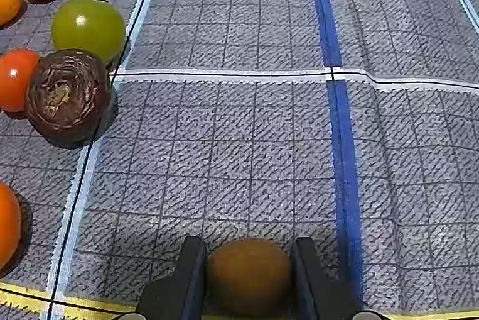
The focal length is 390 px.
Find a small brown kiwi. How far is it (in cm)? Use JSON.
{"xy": [249, 275], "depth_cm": 10.5}
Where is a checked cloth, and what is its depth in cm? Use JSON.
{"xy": [375, 36], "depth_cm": 19.1}
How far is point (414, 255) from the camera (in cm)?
12.7
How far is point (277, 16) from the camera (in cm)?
19.9
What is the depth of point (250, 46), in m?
0.186
